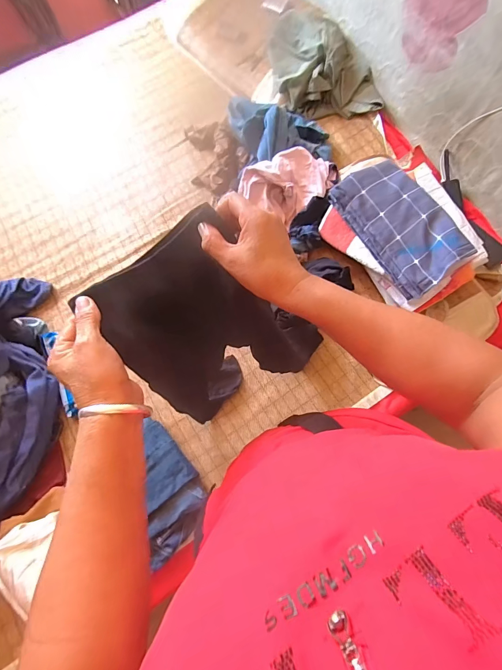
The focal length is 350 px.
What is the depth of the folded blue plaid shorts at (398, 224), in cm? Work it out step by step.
Endpoints: (348, 173), (437, 292)
True span ≈ 37.6 cm
Apparent span = √((437 − 348)² + (292 − 173)²) = 149 px
Depth = focal length × true span / apparent span = 350 × 37.6 / 149 = 88.3 cm
